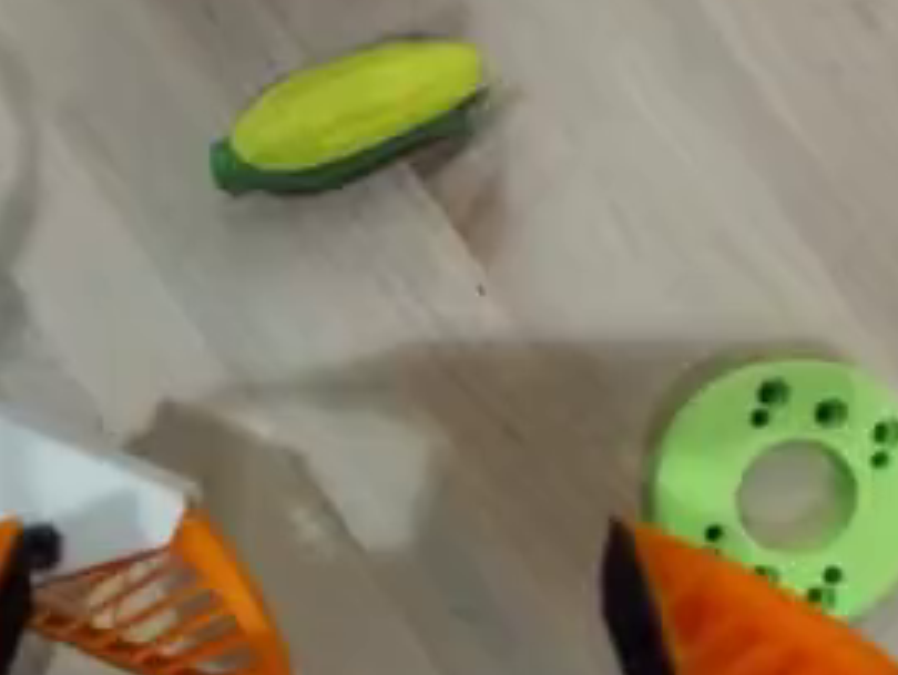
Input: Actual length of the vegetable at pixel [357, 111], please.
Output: It's about 95 mm long.
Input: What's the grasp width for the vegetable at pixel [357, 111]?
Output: Just about 38 mm.
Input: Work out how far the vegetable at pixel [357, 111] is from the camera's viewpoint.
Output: 390 mm or so.
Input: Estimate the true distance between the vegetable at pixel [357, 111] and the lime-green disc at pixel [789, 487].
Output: approx 192 mm
